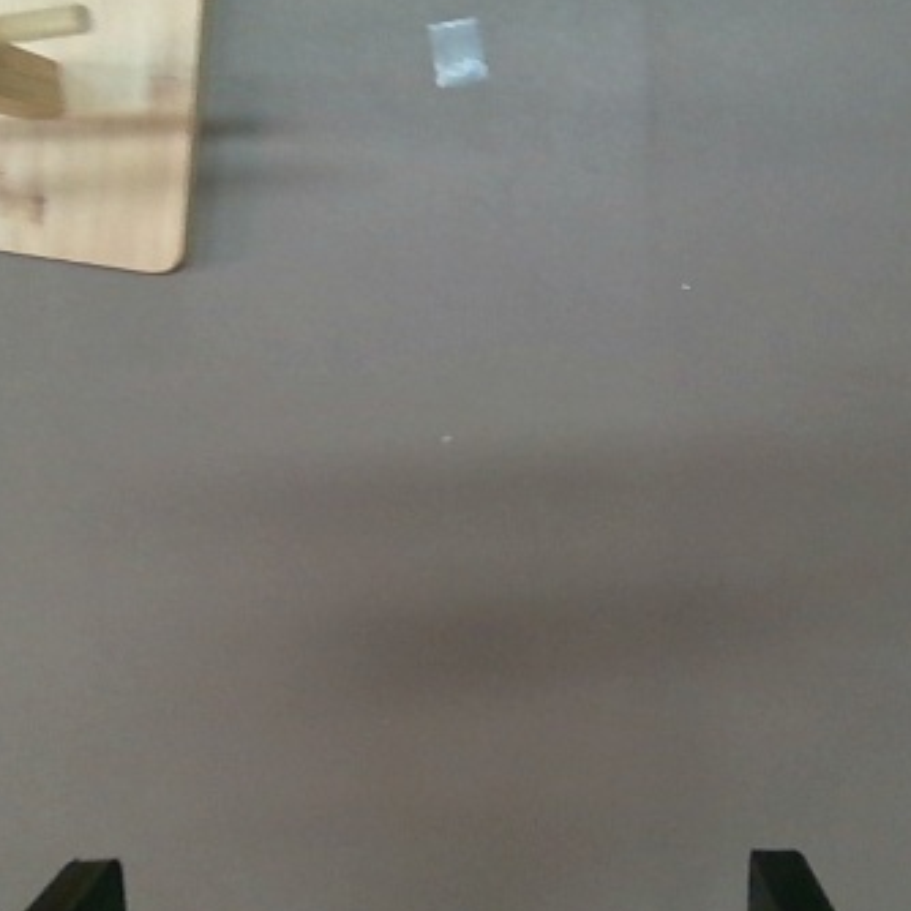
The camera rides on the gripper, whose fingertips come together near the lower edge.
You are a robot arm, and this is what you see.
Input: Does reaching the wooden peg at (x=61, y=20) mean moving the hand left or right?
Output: left
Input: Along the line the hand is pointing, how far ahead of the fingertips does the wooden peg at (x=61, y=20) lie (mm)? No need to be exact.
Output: 218 mm
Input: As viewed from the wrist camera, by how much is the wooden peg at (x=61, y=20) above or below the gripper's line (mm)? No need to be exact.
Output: up by 204 mm
